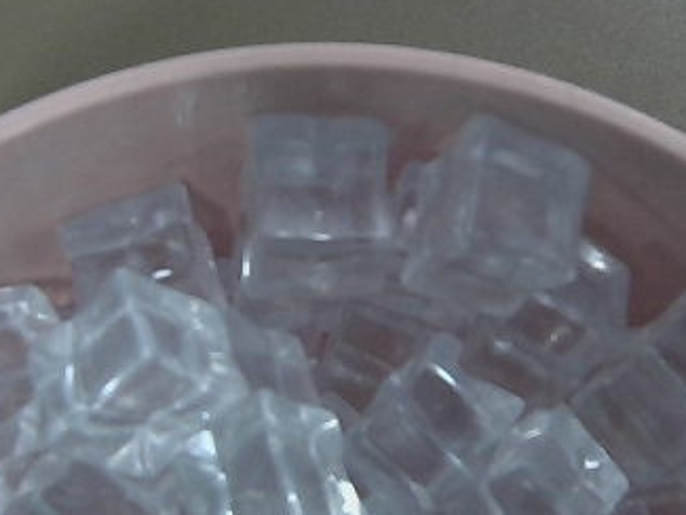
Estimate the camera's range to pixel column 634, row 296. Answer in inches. 6
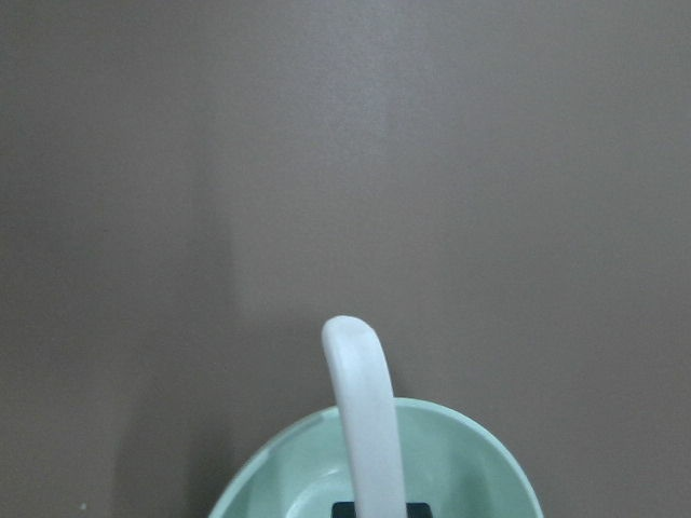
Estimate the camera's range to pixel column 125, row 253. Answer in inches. 8
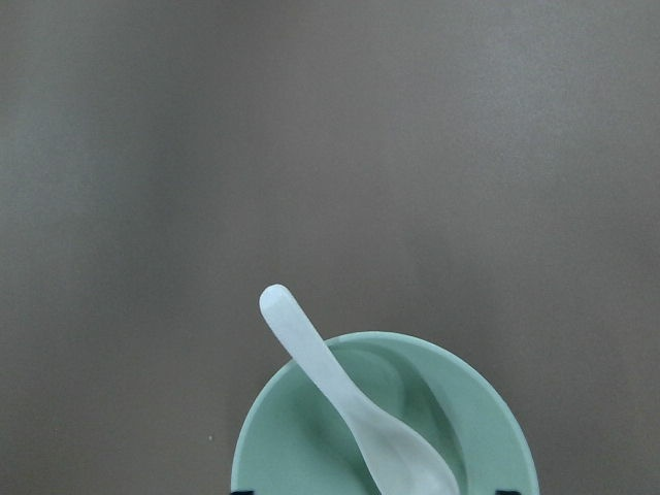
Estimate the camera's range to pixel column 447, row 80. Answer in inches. 12
